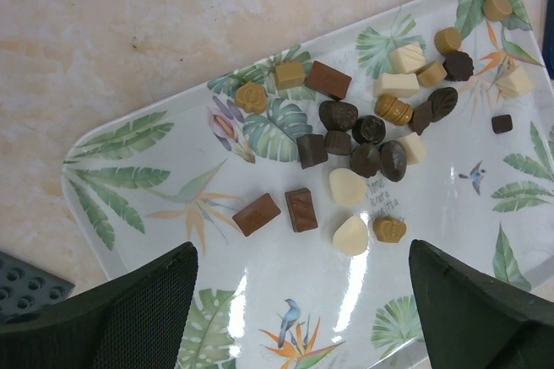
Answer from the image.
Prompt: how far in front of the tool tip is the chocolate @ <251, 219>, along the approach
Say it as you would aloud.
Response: Ten centimetres.

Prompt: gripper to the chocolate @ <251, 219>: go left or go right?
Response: Left.

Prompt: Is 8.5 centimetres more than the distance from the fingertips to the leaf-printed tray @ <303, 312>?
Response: Nope.

